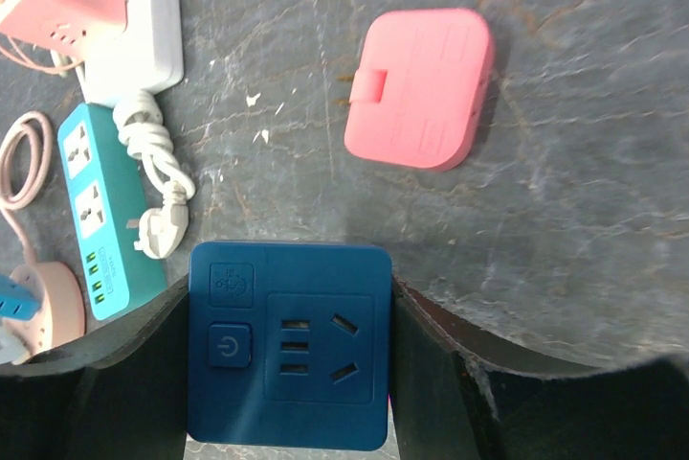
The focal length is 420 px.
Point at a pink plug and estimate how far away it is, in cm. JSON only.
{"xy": [419, 86], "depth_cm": 17.3}
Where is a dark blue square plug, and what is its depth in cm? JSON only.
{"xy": [289, 346], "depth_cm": 11.6}
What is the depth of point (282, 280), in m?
0.118
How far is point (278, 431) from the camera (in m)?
0.114
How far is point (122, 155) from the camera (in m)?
0.302
